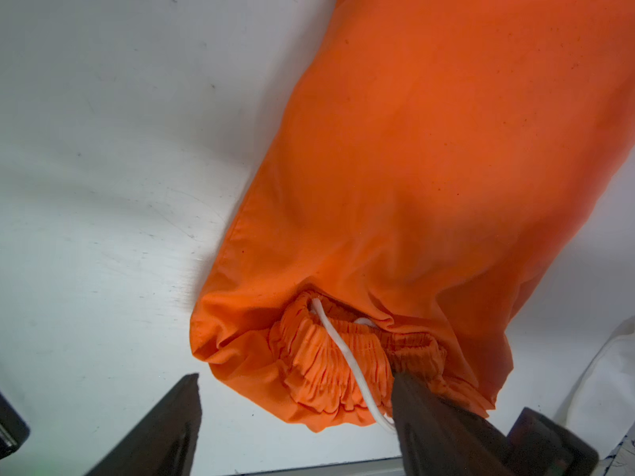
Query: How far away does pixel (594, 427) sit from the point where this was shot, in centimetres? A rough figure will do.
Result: About 45 centimetres.
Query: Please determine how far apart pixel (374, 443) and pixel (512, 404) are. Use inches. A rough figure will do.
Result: About 8 inches.
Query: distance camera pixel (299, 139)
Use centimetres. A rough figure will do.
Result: About 15 centimetres.
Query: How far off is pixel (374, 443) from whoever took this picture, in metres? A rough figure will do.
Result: About 0.27 metres.
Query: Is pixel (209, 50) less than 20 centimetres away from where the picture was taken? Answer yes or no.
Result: Yes.
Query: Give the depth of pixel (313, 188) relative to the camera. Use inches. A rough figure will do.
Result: About 6 inches.
